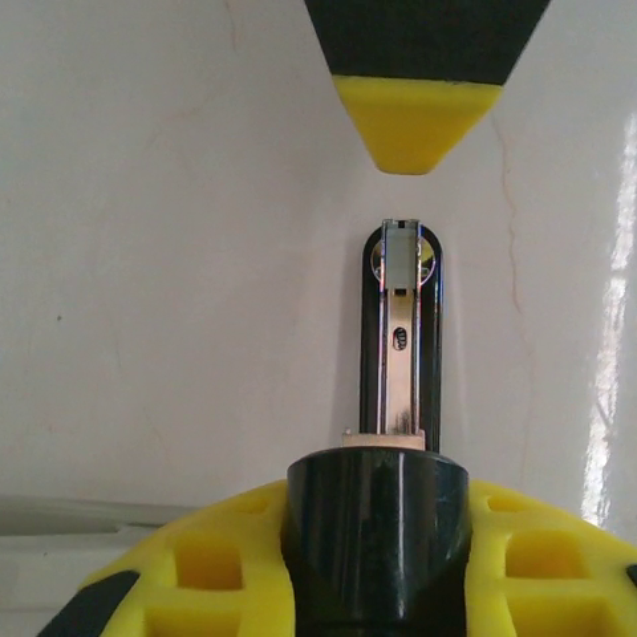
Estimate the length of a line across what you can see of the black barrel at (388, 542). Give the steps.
Actual size ~ 2.5 cm
Edges: (283, 542), (469, 542)
Apparent size = 469 - 283 = 186 px
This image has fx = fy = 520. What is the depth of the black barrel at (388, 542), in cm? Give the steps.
Distance = focal length * actual size / apparent size = 520 * 2.5 / 186 = 7.0 cm
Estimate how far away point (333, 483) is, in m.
0.068
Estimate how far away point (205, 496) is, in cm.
24.3
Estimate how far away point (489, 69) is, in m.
0.103
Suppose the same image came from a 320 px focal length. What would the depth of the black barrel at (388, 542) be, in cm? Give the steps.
Distance = focal length * actual size / apparent size = 320 * 2.5 / 186 = 4.3 cm
